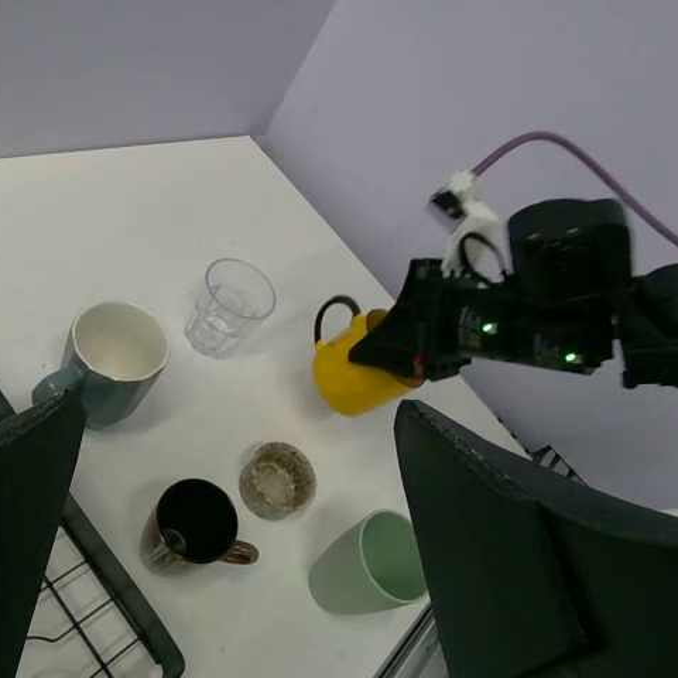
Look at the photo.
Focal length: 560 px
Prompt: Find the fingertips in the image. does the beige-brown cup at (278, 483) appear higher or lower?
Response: The beige-brown cup at (278, 483) is lower in the image.

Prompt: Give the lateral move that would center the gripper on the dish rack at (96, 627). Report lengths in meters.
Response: Seen from the wrist camera, the dish rack at (96, 627) is offset from the fingertips by 0.119 meters to the left.

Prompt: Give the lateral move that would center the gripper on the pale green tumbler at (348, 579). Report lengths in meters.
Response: Seen from the wrist camera, the pale green tumbler at (348, 579) is offset from the fingertips by 0.081 meters to the right.

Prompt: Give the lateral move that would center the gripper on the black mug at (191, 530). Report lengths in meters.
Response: Seen from the wrist camera, the black mug at (191, 530) is offset from the fingertips by 0.054 meters to the left.

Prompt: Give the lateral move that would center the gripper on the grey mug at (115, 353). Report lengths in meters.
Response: Seen from the wrist camera, the grey mug at (115, 353) is offset from the fingertips by 0.127 meters to the left.

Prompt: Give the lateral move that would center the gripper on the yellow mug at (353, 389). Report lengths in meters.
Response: Seen from the wrist camera, the yellow mug at (353, 389) is offset from the fingertips by 0.095 meters to the right.

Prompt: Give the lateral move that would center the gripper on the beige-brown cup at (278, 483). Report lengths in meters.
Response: Seen from the wrist camera, the beige-brown cup at (278, 483) is offset from the fingertips by 0.024 meters to the right.

